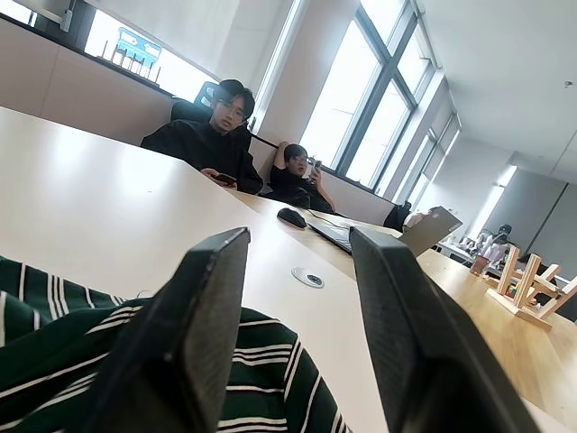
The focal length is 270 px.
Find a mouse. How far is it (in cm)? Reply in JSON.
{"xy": [290, 217], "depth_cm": 87.5}
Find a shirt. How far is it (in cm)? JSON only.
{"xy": [63, 343], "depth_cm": 15.9}
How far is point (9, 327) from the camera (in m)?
0.154
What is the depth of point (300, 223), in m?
0.878
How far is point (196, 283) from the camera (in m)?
0.063
